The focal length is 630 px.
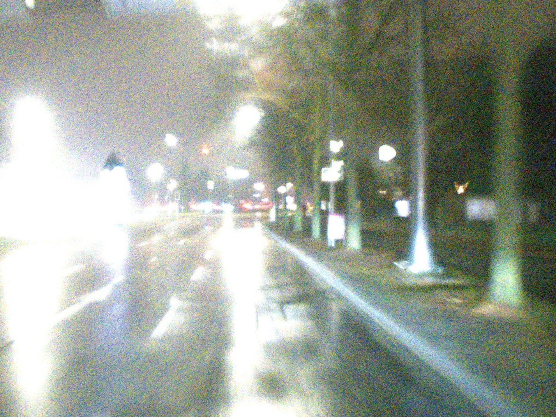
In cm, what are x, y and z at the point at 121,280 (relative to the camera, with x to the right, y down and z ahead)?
(-337, 148, 1347)

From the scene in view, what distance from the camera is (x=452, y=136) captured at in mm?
31504

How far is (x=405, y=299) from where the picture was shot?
9806mm

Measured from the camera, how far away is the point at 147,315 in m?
9.12

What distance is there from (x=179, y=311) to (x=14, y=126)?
53.5 metres

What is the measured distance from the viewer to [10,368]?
619 cm

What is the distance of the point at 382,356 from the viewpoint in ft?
22.3

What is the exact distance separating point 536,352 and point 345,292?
5.74 metres

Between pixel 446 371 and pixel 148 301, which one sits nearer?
pixel 446 371

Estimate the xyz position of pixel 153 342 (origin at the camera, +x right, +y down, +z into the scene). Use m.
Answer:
(-1.48, 1.52, 7.41)

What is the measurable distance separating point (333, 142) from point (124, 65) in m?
12.0

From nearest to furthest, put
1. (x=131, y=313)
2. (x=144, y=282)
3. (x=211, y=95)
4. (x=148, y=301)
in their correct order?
(x=131, y=313) → (x=148, y=301) → (x=144, y=282) → (x=211, y=95)

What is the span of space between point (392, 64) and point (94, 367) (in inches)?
649

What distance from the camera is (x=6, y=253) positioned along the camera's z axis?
19.0m

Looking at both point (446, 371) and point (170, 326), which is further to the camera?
point (170, 326)

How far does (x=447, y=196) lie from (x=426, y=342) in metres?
26.7

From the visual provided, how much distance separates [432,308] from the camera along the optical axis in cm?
892

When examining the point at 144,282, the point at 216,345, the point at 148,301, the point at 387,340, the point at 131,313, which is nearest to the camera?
the point at 216,345

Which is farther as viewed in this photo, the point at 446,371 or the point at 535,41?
the point at 535,41

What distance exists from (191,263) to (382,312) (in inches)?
372

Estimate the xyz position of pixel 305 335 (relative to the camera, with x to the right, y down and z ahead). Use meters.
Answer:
(0.34, 1.50, 7.83)

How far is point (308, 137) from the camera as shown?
29.9m

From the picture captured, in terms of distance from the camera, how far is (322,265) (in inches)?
622
